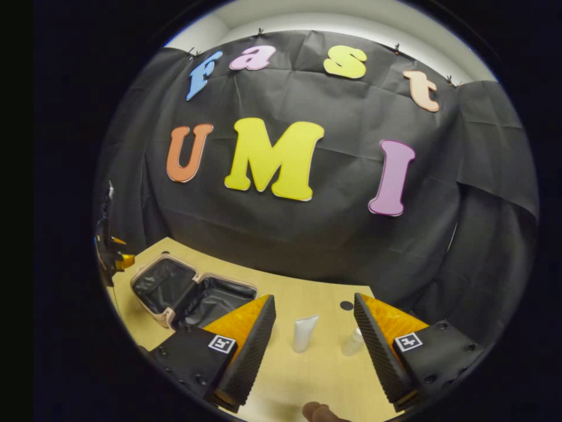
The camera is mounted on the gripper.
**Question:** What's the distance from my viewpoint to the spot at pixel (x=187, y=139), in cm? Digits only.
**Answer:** 72.3

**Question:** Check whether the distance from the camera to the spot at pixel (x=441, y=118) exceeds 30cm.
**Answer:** yep

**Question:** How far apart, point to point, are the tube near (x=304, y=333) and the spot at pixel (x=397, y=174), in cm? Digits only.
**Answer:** 67.0

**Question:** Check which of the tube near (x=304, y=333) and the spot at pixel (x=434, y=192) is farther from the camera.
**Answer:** spot at pixel (x=434, y=192)

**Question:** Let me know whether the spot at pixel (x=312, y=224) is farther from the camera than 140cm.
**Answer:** nope

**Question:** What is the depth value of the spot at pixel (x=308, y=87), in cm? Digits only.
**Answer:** 62.3

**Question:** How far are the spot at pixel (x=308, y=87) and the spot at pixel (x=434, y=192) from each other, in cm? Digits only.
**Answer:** 71.7

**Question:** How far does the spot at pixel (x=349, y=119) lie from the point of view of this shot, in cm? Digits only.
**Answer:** 61.6

